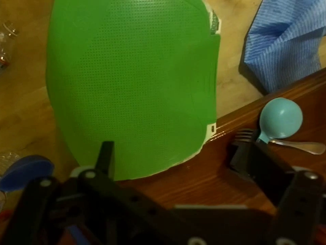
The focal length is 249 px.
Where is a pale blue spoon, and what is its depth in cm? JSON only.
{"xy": [280, 117], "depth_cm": 41.4}
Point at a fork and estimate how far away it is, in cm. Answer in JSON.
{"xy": [304, 146], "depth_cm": 46.6}
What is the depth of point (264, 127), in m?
0.430
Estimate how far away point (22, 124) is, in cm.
52.9
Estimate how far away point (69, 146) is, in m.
0.344
